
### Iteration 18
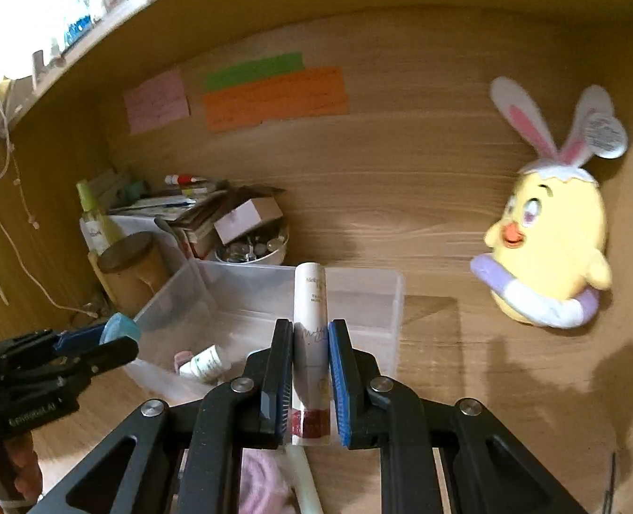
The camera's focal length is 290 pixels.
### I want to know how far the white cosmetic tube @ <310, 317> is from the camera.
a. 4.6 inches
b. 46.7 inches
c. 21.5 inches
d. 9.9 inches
a.


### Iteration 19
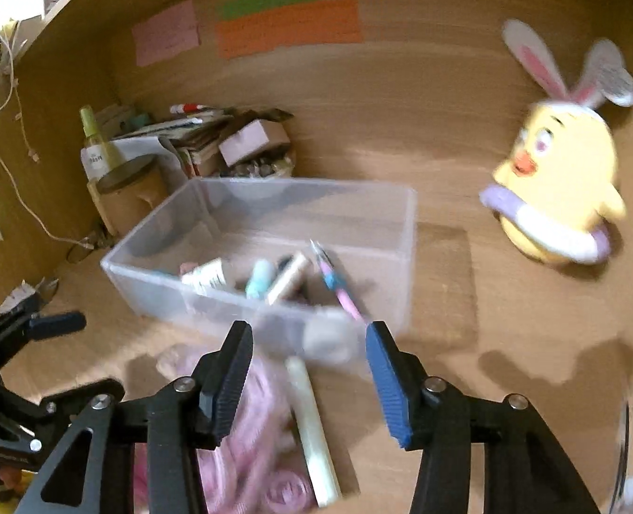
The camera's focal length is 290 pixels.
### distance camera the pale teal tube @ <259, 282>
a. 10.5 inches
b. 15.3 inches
a.

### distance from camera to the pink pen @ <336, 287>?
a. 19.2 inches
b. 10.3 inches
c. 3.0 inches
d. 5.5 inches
b.

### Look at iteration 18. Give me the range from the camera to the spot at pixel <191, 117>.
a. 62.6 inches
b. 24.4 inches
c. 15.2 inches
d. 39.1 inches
c.

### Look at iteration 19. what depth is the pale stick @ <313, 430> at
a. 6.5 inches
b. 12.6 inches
a.

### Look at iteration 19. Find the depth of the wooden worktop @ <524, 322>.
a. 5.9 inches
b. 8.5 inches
b.

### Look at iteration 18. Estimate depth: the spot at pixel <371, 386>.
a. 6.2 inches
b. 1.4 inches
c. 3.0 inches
c.

